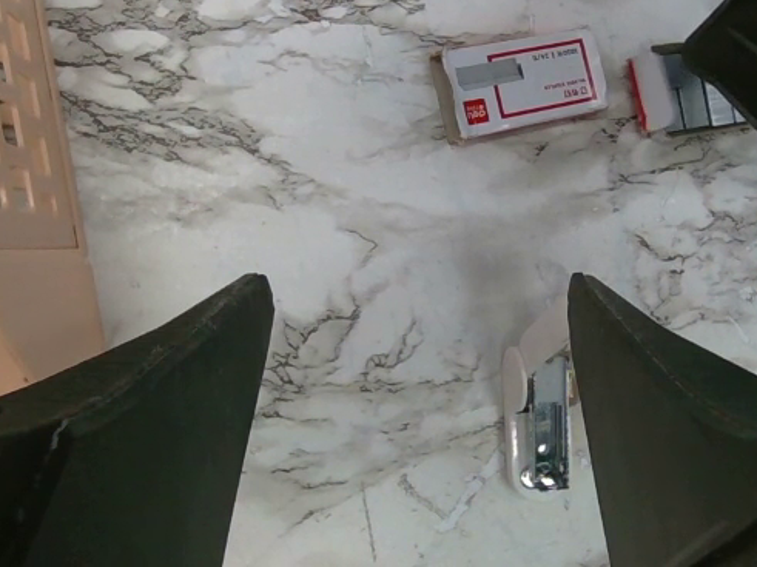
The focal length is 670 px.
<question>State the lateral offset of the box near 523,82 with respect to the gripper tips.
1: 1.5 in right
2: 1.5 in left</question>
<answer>1</answer>
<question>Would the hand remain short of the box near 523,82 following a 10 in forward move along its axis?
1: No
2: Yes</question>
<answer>1</answer>
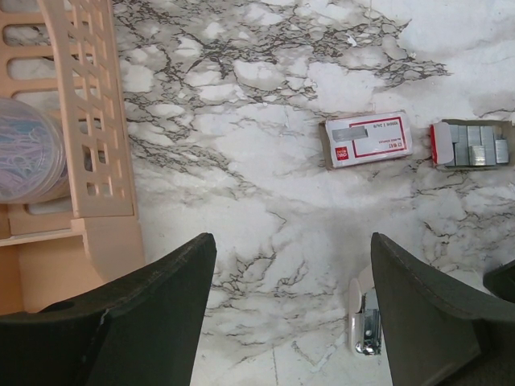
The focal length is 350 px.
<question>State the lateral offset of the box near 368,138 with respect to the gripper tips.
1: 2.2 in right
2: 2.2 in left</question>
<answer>1</answer>
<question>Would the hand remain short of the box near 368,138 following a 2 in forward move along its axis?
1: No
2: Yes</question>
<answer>2</answer>
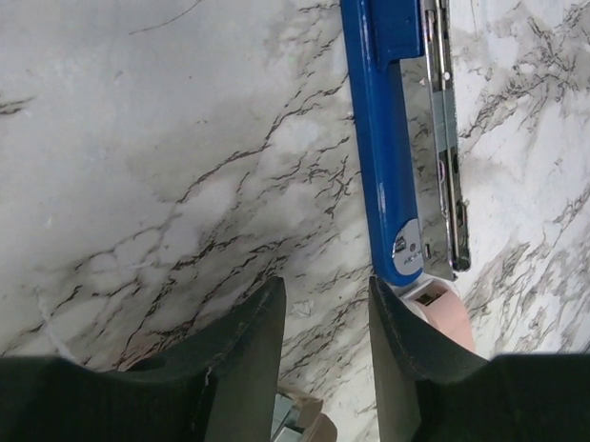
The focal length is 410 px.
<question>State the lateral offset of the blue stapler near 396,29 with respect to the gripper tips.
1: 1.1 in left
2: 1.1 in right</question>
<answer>2</answer>
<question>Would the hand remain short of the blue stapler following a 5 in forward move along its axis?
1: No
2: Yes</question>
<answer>1</answer>
